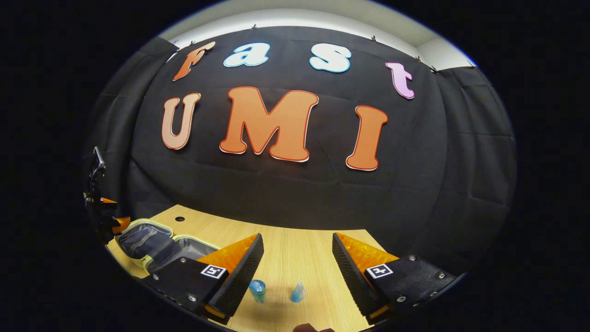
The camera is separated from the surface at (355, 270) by 7.1 cm.
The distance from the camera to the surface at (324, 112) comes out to 51.0 cm.
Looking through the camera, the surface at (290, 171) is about 56.4 cm away.
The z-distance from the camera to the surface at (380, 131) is 52.8 cm.
